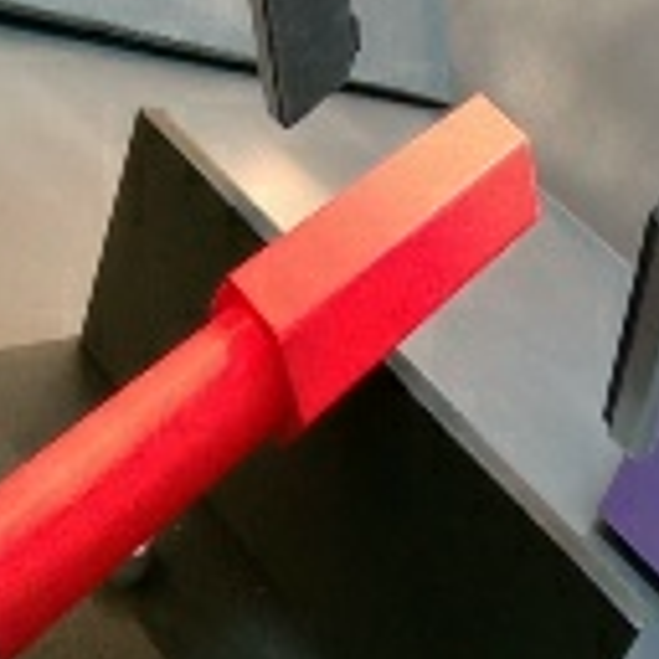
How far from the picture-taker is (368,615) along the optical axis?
0.141m

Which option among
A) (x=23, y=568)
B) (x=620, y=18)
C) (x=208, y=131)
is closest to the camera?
(x=23, y=568)

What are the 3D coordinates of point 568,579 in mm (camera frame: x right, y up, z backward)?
(37, -29, -119)

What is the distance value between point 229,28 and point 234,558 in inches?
11.10

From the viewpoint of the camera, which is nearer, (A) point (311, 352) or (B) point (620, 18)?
(A) point (311, 352)

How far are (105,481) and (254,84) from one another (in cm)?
31.6

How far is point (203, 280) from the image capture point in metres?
0.159

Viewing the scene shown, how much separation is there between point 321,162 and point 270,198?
0.064 meters

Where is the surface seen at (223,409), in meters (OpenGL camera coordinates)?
(-0.014, -0.008, -0.111)

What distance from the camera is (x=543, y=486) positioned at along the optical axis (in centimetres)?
24.7

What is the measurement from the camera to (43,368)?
0.169 metres

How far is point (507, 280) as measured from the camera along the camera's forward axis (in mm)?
375

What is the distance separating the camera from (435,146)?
0.440 feet

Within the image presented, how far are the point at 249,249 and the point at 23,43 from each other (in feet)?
0.629

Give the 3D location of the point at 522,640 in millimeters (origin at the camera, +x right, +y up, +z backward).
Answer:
(31, -38, -125)

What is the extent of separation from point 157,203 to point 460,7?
46.4 cm

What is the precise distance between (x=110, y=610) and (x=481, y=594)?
0.060m

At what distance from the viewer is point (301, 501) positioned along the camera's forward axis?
14.8cm

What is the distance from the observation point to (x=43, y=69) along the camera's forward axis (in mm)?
298

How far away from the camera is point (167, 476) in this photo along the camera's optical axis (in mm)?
107

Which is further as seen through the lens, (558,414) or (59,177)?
(558,414)

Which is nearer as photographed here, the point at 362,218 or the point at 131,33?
the point at 362,218

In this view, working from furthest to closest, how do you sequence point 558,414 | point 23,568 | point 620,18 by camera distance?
1. point 620,18
2. point 558,414
3. point 23,568
